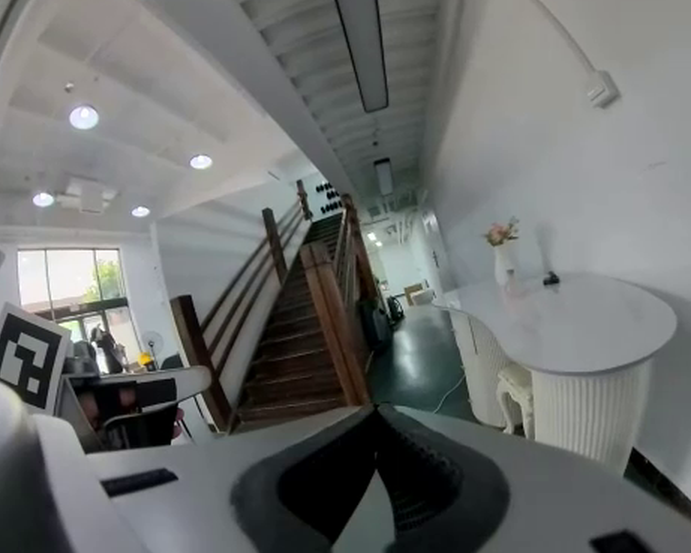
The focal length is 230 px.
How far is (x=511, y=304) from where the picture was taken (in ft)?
2.053

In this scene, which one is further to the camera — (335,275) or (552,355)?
(335,275)

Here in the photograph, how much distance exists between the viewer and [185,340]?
1.778 m

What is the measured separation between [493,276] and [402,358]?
133.6 centimetres

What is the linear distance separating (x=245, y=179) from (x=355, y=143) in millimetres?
4049

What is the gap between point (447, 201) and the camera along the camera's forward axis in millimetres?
2379

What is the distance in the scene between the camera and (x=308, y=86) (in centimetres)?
155.3

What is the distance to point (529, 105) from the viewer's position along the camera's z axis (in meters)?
0.645

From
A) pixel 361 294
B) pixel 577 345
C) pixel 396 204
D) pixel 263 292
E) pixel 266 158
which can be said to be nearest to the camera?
pixel 577 345

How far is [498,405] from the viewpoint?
32.62 inches

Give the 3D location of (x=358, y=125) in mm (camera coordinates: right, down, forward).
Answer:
(105, -1628, 2206)

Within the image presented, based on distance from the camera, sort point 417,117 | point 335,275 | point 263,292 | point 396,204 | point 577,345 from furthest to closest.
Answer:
1. point 396,204
2. point 263,292
3. point 417,117
4. point 335,275
5. point 577,345

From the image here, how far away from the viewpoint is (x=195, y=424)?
187.4 cm

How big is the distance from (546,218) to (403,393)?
5.111 ft

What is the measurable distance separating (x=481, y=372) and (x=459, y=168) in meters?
1.677

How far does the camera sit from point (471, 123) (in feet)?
4.022

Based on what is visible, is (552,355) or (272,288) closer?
(552,355)

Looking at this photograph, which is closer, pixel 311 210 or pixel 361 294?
pixel 361 294

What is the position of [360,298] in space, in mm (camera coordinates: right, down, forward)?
(205, 313, 3132)

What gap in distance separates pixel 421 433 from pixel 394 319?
4389 mm

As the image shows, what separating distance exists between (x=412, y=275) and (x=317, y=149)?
12.120 ft

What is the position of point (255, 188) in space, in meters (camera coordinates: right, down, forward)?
(-1.599, -1.553, 3.828)

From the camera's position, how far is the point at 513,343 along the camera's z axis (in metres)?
0.383
